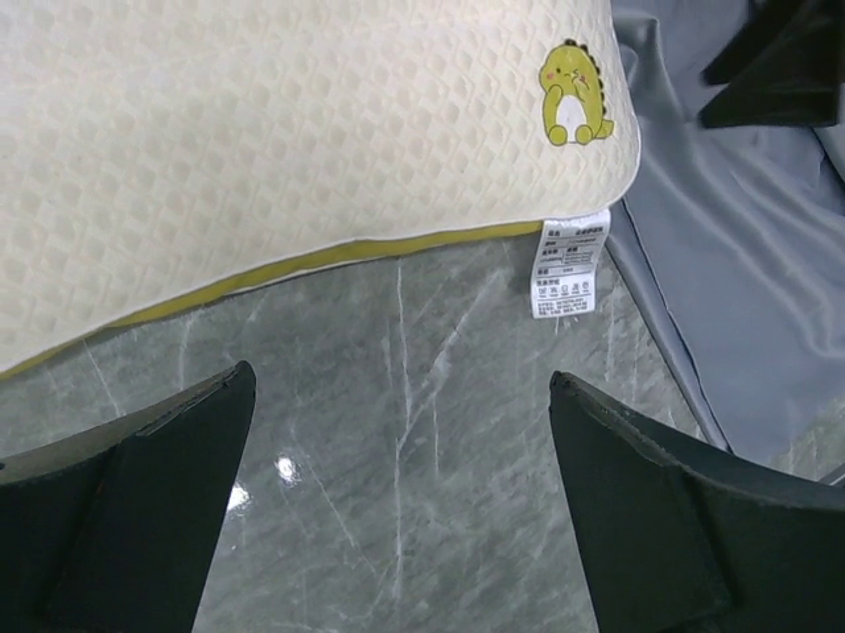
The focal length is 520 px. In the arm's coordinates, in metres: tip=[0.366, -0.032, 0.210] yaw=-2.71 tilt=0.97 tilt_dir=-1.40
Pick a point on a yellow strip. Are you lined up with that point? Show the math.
Yellow strip: at (367, 249)
Going straight down, the gripper lands at: (304, 358)
Offset right in the image ≈ 0.029 m
Offset up in the image ≈ 0.066 m
Image right, in the arm's axes = (cos(yaw), sin(yaw)) = (cos(-2.71), sin(-2.71)) = (-0.908, -0.418)
Image up, in the arm's axes = (-sin(yaw), cos(yaw)) = (0.418, -0.908)
Move = offset right * image right + offset up * image up = 0.029 * (-0.908, -0.418) + 0.066 * (0.418, -0.908) = (0.001, -0.072) m
New position = tip + move = (0.366, -0.032) + (0.001, -0.072) = (0.367, -0.104) m
Length of the move = sqrt(0.001^2 + (-0.072)^2) = 0.072 m
Lined up (within 0.02 m)? 0.072 >= 0.02, so no
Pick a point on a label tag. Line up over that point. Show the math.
Label tag: at (571, 243)
Going straight down, the gripper lands at: (304, 358)
Offset right in the image ≈ 0.162 m
Offset up in the image ≈ 0.077 m
Image right, in the arm's axes = (cos(yaw), sin(yaw)) = (cos(-2.71), sin(-2.71)) = (-0.908, -0.418)
Image up, in the arm's axes = (-sin(yaw), cos(yaw)) = (0.418, -0.908)
Move = offset right * image right + offset up * image up = 0.162 * (-0.908, -0.418) + 0.077 * (0.418, -0.908) = (-0.115, -0.138) m
New position = tip + move = (0.366, -0.032) + (-0.115, -0.138) = (0.251, -0.170) m
Length of the move = sqrt((-0.115)^2 + (-0.138)^2) = 0.180 m
Lined up before moving (within 0.02 m)? 0.180 >= 0.02, so no
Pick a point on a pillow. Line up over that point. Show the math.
Pillow: at (206, 150)
Going straight down, the gripper lands at: (304, 358)
Offset right in the image ≈ -0.059 m
Offset up in the image ≈ 0.101 m
Image right, in the arm's axes = (cos(yaw), sin(yaw)) = (cos(-2.71), sin(-2.71)) = (-0.908, -0.418)
Image up, in the arm's axes = (-sin(yaw), cos(yaw)) = (0.418, -0.908)
Move = offset right * image right + offset up * image up = -0.059 * (-0.908, -0.418) + 0.101 * (0.418, -0.908) = (0.096, -0.067) m
New position = tip + move = (0.366, -0.032) + (0.096, -0.067) = (0.462, -0.099) m
Length of the move = sqrt(0.096^2 + (-0.067)^2) = 0.117 m
Lined up before moving (within 0.02 m)? 0.117 >= 0.02, so no
